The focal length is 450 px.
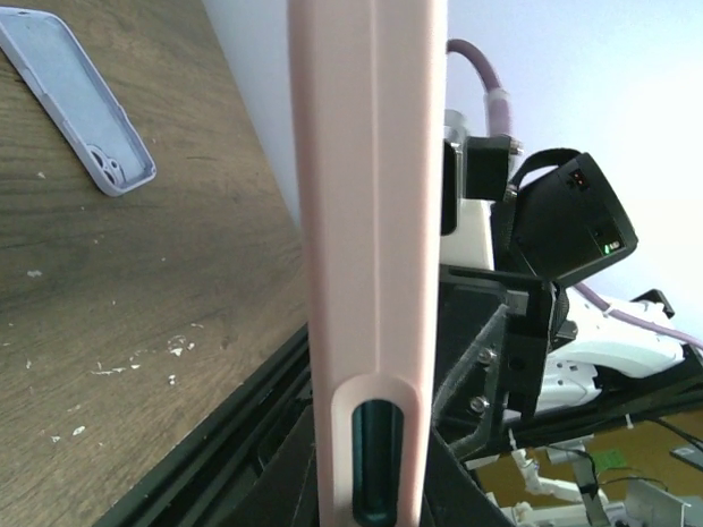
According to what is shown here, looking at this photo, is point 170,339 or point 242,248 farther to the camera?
point 242,248

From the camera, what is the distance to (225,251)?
0.51m

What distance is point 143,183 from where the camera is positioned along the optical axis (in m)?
0.41

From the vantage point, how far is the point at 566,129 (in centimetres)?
68.1

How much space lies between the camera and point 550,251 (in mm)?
230

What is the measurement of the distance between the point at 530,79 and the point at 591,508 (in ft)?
2.43

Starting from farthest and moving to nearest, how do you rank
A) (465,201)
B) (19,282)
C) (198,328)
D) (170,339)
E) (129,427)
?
(198,328), (170,339), (129,427), (19,282), (465,201)

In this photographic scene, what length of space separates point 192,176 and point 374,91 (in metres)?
0.50

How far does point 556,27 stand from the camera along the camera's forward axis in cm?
66.0

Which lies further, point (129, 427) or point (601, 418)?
point (601, 418)

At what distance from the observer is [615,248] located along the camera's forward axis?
22.3cm

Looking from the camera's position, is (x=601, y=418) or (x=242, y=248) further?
(x=601, y=418)

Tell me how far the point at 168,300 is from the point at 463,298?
1.026ft

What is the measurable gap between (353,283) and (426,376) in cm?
1.7

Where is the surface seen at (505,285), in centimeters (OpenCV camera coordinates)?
(6.4, 0.9, 18.5)

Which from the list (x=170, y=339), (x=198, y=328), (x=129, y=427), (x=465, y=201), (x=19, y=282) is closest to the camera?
(x=465, y=201)

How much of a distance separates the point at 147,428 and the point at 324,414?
32.1 cm

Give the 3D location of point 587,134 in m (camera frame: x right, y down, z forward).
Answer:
(0.365, -0.200, 0.676)

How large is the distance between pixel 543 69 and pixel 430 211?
743 mm

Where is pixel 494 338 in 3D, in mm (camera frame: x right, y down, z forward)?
(52, 27, 161)

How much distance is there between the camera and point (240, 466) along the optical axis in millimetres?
406

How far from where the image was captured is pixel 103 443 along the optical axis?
0.29m

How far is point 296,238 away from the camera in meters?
0.73
